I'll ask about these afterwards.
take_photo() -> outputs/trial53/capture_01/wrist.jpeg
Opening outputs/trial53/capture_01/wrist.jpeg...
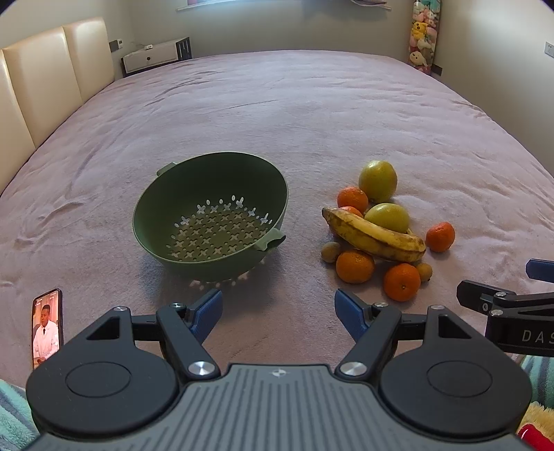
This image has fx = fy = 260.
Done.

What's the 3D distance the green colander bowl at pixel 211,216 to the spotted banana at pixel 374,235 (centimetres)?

24.4 cm

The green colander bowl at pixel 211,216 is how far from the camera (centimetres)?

39.5 cm

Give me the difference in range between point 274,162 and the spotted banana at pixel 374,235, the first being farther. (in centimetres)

20.0 cm

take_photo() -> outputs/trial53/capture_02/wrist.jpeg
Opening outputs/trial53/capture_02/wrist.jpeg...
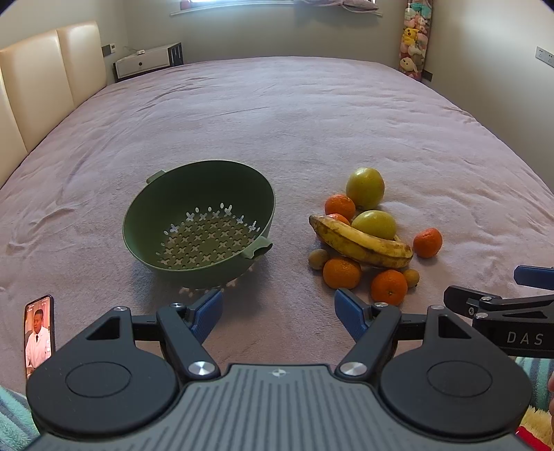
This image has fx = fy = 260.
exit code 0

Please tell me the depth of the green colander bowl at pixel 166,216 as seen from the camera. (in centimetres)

37.1 cm

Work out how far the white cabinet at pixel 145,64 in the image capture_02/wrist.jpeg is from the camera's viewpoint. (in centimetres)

147.7 cm

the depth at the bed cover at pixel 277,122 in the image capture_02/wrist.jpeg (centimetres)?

63.8 cm

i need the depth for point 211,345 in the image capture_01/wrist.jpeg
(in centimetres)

26.1 cm

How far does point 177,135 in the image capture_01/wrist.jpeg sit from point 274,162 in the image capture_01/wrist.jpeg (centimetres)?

29.2 cm

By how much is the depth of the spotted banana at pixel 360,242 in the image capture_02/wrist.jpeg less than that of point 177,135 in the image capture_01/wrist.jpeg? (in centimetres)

30.0 cm

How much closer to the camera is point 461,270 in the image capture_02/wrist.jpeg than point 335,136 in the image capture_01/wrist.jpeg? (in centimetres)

22.4 cm

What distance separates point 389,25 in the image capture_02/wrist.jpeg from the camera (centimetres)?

171.6 cm

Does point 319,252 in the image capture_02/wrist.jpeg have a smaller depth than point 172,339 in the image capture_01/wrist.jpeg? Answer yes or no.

No

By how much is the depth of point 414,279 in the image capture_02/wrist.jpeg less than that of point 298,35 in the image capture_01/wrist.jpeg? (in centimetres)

149.2 cm

